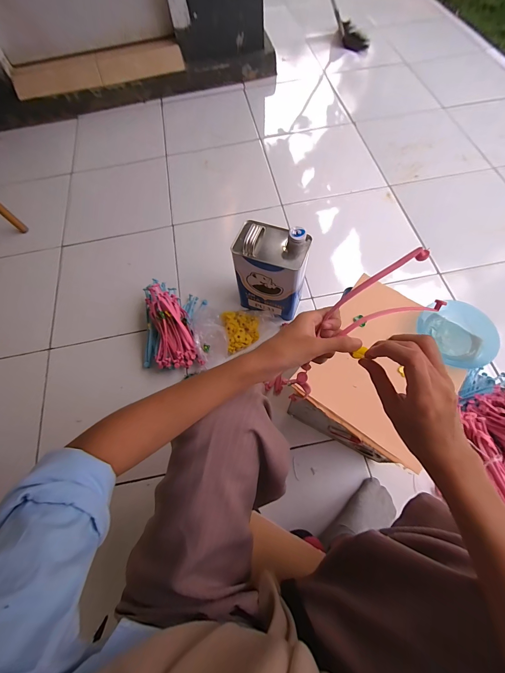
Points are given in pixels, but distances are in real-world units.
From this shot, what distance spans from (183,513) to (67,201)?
116.0 cm

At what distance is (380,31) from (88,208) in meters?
1.702

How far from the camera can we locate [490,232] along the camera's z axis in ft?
3.400

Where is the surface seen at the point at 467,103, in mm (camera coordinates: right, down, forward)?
(934, -1013, 1201)

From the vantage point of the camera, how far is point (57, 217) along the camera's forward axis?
1032 mm

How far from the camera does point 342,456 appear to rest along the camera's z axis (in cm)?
64.6

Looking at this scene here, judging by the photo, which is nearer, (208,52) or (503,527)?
(503,527)

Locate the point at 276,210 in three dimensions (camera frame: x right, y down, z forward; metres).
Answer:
(0.083, -0.440, 0.966)

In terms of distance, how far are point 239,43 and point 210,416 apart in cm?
159.2

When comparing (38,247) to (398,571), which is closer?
(398,571)

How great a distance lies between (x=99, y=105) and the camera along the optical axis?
1220 mm

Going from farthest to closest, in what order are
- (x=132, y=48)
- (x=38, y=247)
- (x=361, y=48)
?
(x=361, y=48)
(x=132, y=48)
(x=38, y=247)

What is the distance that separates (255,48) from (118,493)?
174.3 centimetres

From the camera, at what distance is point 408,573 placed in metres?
0.303

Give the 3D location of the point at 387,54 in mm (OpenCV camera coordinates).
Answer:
(660, -1381, 1353)

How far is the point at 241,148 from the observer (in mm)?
1102

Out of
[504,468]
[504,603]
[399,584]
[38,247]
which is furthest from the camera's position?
[38,247]

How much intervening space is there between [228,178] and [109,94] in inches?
27.61

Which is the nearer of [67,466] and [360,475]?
[67,466]

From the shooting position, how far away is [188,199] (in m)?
1.006

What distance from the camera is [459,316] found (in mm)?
500

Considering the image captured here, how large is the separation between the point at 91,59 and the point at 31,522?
5.446ft

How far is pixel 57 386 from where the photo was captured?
0.773 m
